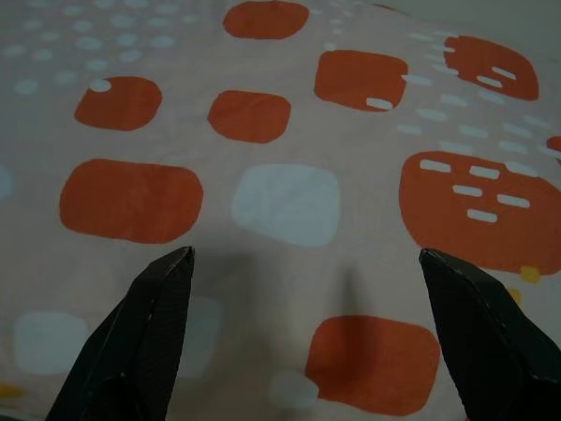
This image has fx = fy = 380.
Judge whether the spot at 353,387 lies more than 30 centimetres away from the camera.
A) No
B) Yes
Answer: A) No
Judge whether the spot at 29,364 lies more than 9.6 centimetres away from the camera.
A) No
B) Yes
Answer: B) Yes
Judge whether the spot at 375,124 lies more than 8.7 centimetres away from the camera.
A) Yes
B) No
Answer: A) Yes
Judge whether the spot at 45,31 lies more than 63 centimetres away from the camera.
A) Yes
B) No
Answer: B) No
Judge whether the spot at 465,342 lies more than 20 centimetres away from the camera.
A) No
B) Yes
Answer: A) No
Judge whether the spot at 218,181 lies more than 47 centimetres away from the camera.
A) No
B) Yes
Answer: A) No
